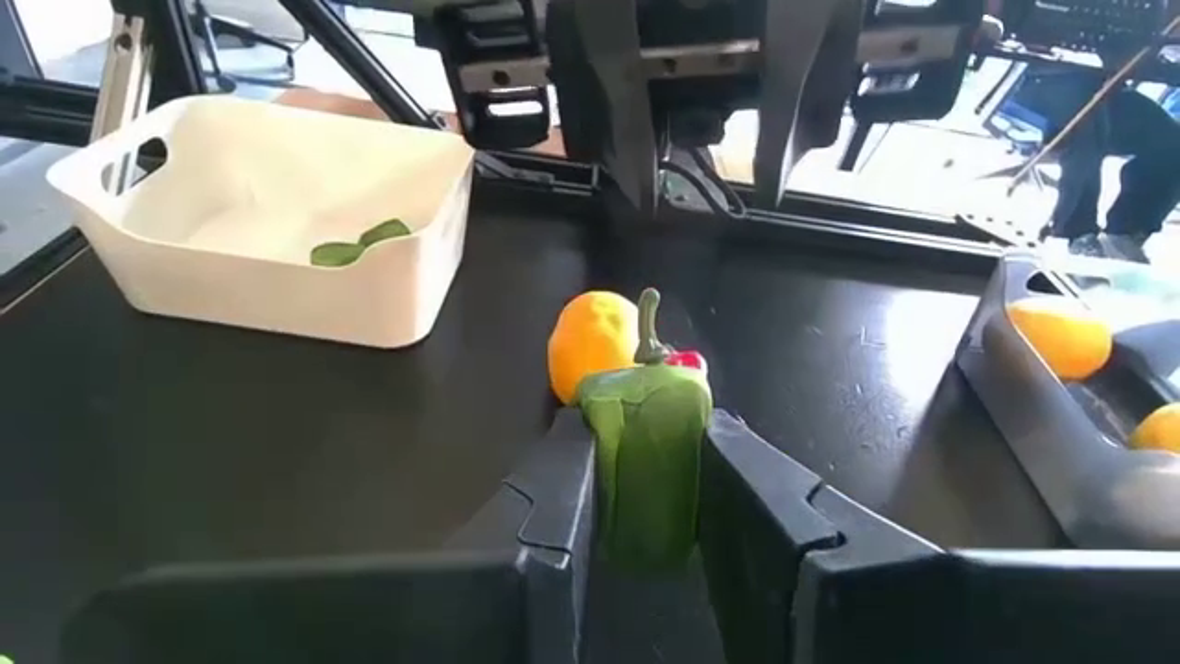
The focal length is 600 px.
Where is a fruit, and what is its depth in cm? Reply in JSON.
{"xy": [1066, 334], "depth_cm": 38.2}
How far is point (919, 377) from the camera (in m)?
0.405
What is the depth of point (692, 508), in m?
0.097
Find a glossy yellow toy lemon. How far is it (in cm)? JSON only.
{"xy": [1149, 430], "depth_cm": 32.8}
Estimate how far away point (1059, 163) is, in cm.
232.1
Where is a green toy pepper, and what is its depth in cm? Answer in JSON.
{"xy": [646, 404], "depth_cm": 9.8}
